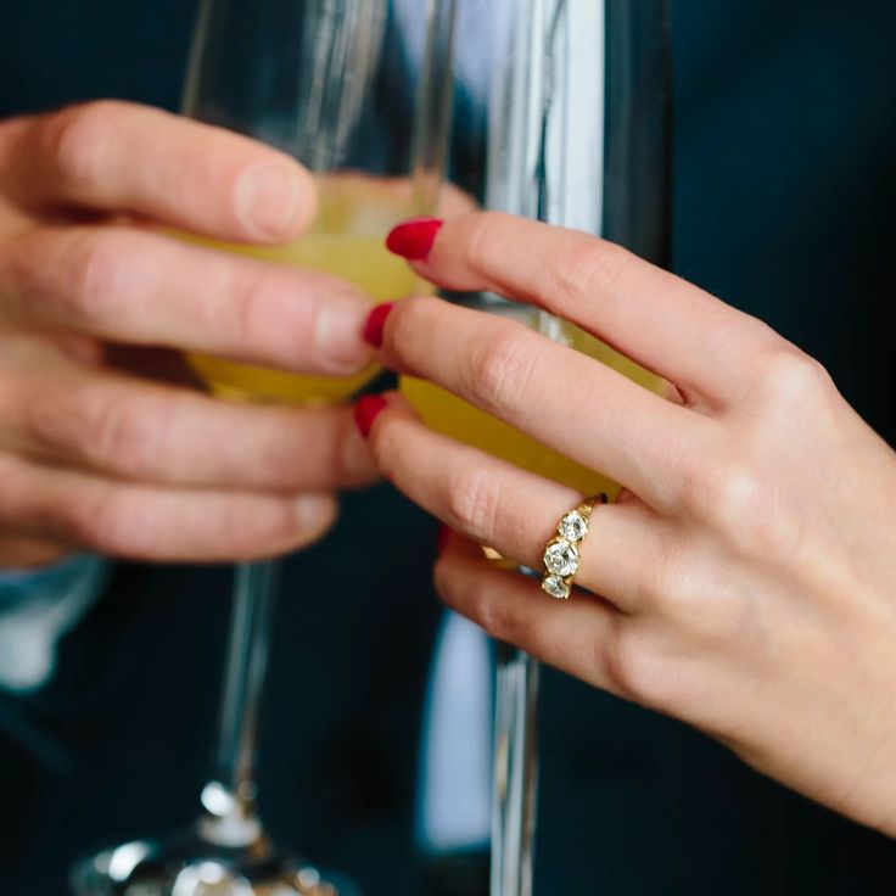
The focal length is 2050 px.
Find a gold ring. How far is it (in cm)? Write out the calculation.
Location: (567, 549)
Edges: (550, 595), (602, 492)
Span in pixels = sqrt((602 - 550)^2 + (595 - 492)^2) = 115 px
Physical span: about 2.0 cm
Depth = focal length * physical span / span in pixels = 2050 * 2.0 / 115 = 35.7 cm
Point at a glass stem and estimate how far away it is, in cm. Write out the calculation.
Location: (240, 709)
Edges: (225, 845), (257, 563)
Span in pixels = sqrt((257 - 225)^2 + (845 - 563)^2) = 284 px
Physical span: about 6.7 cm
Depth = focal length * physical span / span in pixels = 2050 * 6.7 / 284 = 48.4 cm
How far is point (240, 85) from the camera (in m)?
0.410
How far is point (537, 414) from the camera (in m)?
0.351
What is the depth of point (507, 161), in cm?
36.3
